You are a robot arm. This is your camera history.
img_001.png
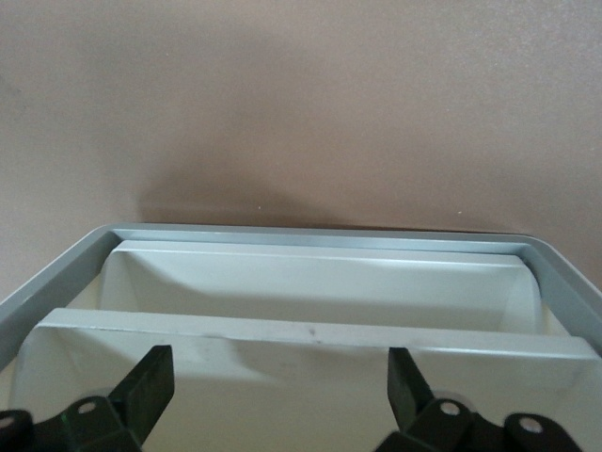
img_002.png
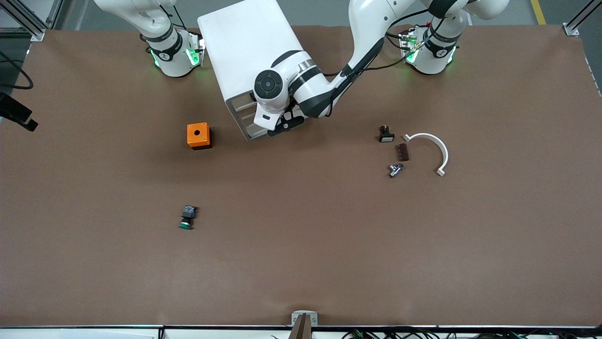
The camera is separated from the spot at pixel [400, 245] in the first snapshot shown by 21.8cm.
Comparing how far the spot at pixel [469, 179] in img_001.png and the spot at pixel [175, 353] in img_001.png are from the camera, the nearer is the spot at pixel [175, 353] in img_001.png.
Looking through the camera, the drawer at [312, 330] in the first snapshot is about 15.7cm away.
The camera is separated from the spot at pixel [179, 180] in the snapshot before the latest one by 23.5cm.
